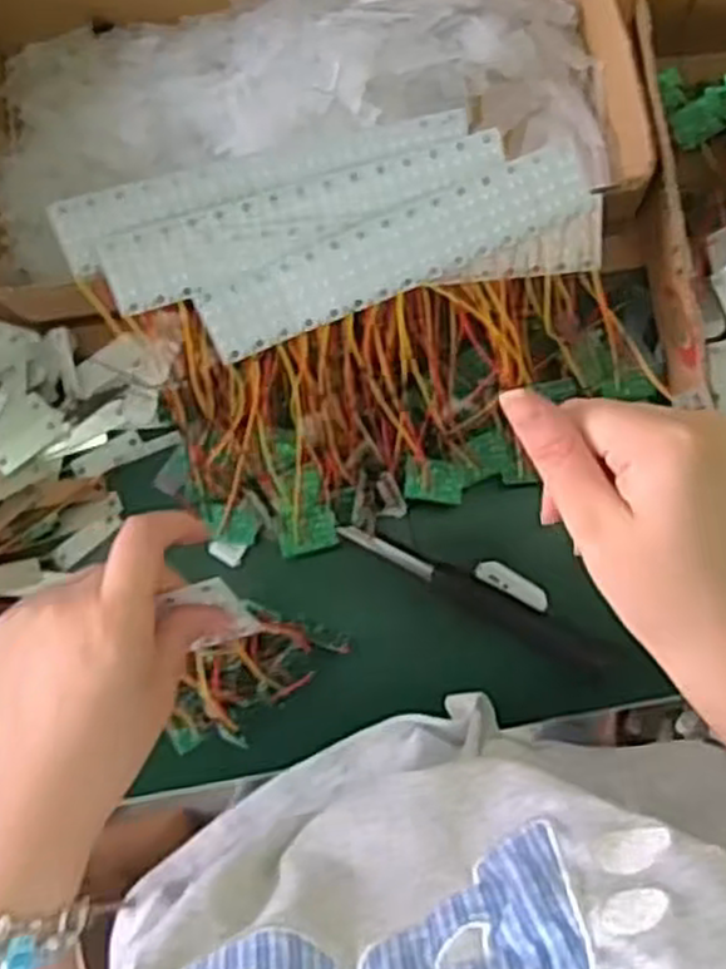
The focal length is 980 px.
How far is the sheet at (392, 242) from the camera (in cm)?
58.0
